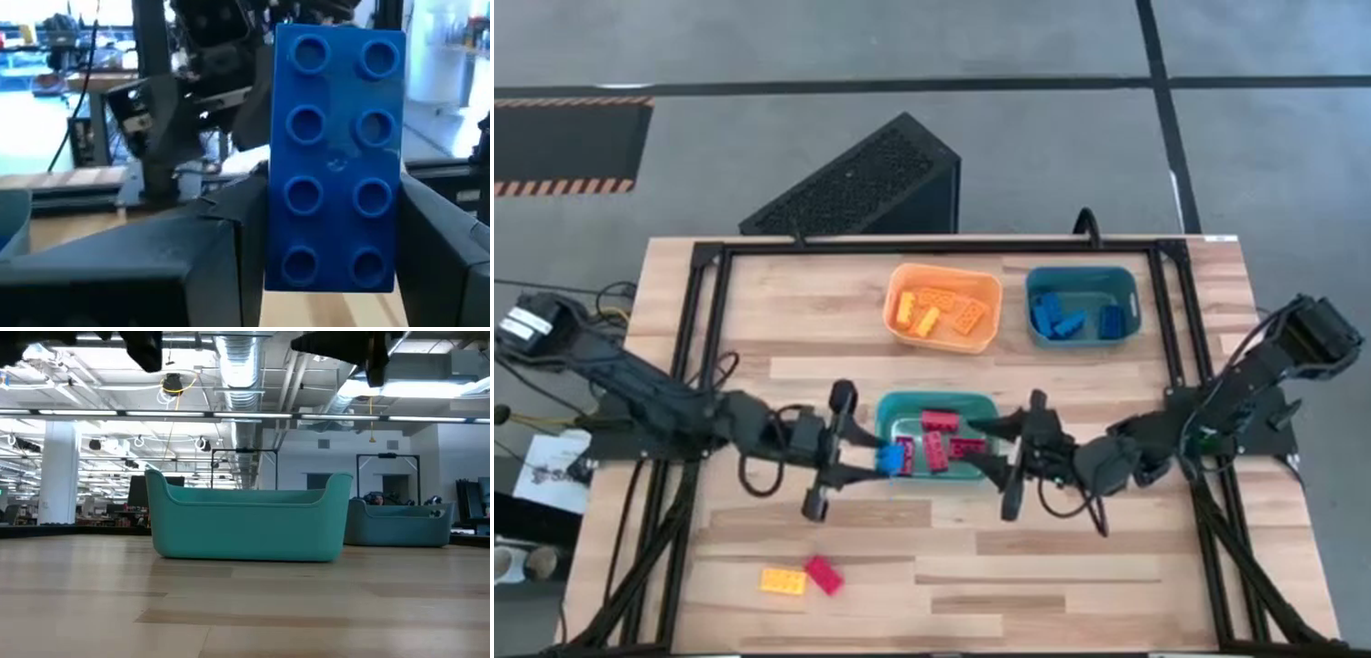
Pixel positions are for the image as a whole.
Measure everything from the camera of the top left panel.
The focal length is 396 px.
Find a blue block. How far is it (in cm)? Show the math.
Location: (338, 157)
Edge pixels: (330, 290), (340, 26)
Size in the image = √((340 - 330)² + (290 - 26)²) = 264 px
Physical size ≈ 6.2 cm
Distance from the camera = focal length × physical size / size in the image = 396 × 6.2 / 264 = 9.3 cm
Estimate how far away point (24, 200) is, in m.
0.500
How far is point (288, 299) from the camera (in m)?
0.428
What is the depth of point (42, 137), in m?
3.387
